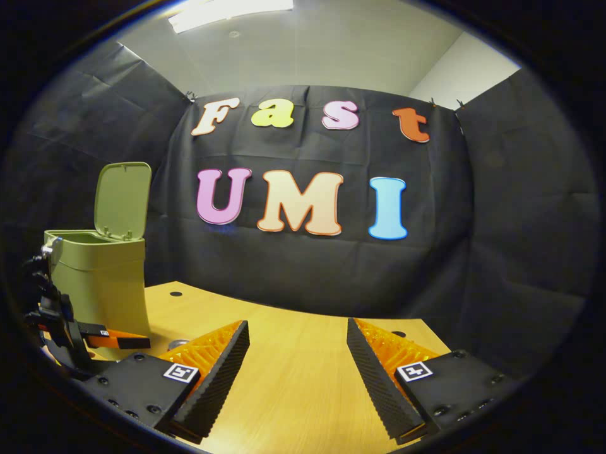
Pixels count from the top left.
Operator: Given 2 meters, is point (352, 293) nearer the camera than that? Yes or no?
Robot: yes
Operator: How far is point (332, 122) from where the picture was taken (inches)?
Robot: 35.8 inches
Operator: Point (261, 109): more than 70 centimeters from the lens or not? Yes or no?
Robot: yes
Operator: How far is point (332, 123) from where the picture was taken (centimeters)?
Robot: 90.8 centimeters
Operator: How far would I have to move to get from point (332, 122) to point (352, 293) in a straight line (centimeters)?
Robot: 90.6 centimeters
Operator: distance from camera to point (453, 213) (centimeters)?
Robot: 72.4 centimeters
